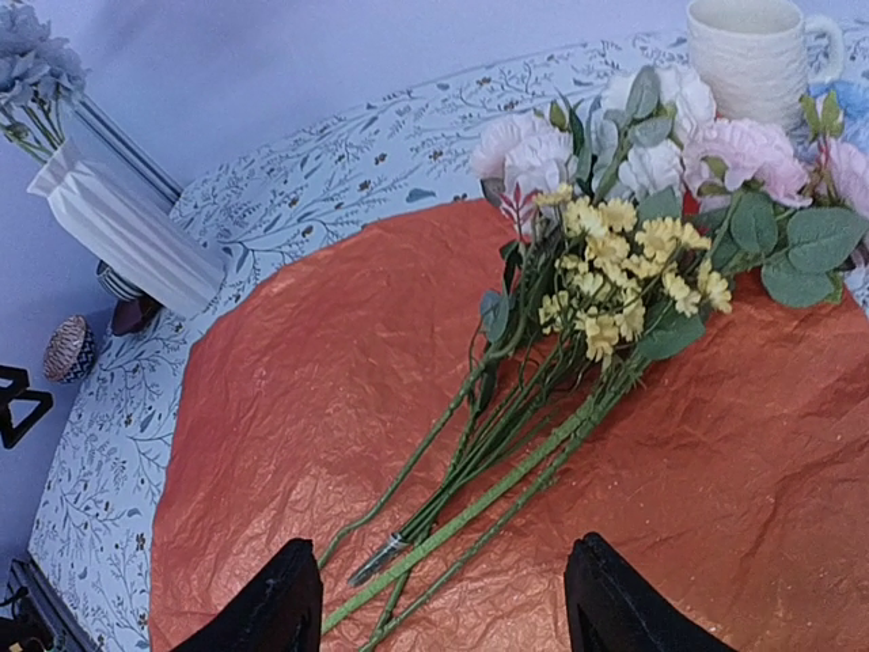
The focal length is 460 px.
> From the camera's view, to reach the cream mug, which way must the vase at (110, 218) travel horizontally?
right
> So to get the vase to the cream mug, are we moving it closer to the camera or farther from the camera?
closer
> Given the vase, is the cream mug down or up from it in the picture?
up
